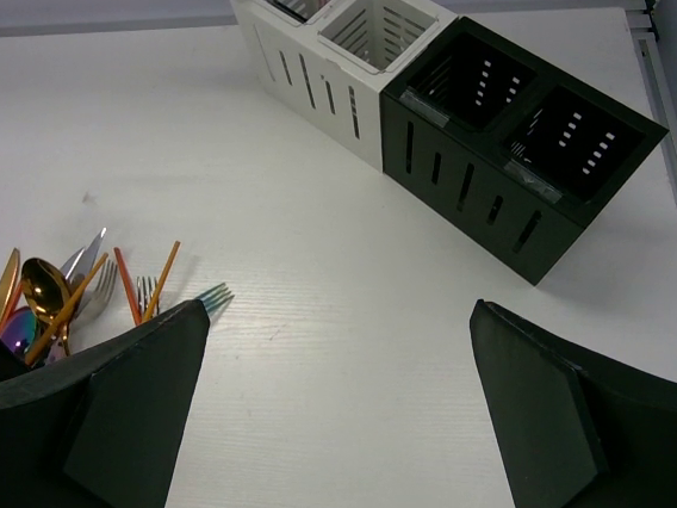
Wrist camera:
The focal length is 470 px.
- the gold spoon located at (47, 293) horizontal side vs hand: left
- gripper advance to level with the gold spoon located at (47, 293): 167 mm
